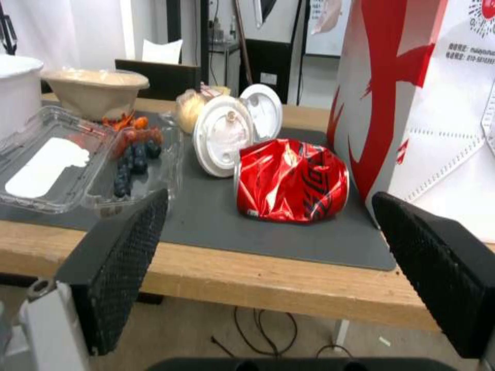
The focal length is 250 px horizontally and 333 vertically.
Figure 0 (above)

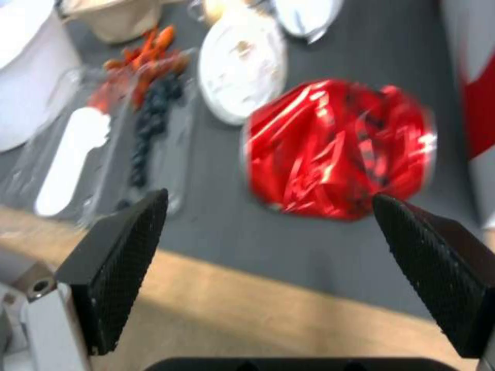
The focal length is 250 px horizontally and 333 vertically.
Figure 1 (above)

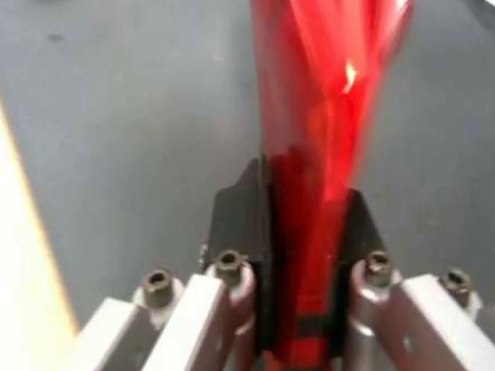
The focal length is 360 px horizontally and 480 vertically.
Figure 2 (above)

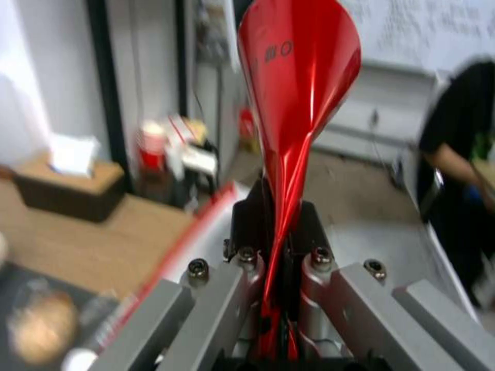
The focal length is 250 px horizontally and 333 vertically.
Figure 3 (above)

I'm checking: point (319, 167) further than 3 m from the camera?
No.

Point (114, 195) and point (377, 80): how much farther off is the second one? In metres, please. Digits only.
1.518

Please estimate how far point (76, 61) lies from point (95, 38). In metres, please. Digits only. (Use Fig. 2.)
0.012

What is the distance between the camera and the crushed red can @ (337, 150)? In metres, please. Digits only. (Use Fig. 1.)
0.196

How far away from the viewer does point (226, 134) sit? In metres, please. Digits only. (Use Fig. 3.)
1.963

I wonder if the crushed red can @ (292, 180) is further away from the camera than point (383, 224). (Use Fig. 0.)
Yes.

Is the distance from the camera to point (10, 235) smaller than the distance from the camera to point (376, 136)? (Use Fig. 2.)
Yes.

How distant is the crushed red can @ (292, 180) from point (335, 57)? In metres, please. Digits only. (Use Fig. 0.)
2.338

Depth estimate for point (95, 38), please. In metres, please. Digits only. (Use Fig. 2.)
0.155

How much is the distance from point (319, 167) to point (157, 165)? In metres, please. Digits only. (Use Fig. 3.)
1.732

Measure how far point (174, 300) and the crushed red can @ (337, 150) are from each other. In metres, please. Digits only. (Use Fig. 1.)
0.165

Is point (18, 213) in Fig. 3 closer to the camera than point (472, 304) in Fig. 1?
No.

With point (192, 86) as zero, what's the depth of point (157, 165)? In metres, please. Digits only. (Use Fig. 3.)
-0.411

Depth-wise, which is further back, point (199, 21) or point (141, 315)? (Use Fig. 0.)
point (199, 21)

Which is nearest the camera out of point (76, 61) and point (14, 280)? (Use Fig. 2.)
point (14, 280)

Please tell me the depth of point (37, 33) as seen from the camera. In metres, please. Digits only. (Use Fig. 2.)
0.151

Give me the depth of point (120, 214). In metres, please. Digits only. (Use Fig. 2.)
0.135

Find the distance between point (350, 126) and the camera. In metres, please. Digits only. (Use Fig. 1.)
0.192

